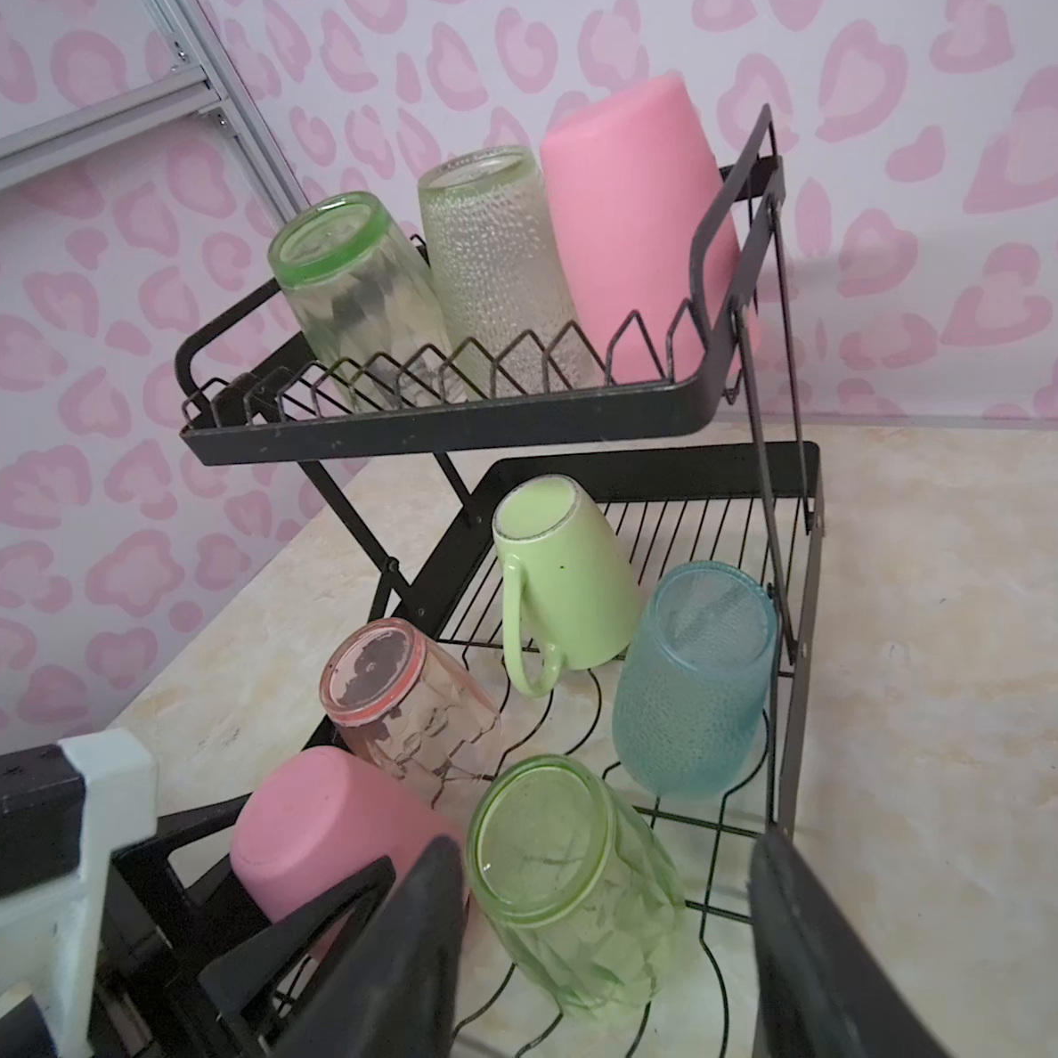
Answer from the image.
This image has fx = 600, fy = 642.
[request] Estimate the yellow-green cup at pixel (572, 596)'s real width, not how big it looks in the image. [cm] Roughly is fine.
[reply] Best guess: 8 cm.
[request] checking depth order, the yellow-green cup at pixel (572, 596) or the opaque pink plastic cup at pixel (625, 158) nearer the camera?
[reply] The opaque pink plastic cup is closer.
[request] How much is the distance from the opaque pink plastic cup at pixel (625, 158) to the dish rack at pixel (696, 503) (cm)? Roughly is fine.
[reply] It's about 31 cm.
[request] If you measured the yellow-green cup at pixel (572, 596) with a tape, what would you get along its longest side (cm)? Roughly is fine.
[reply] Somewhere around 12 cm.
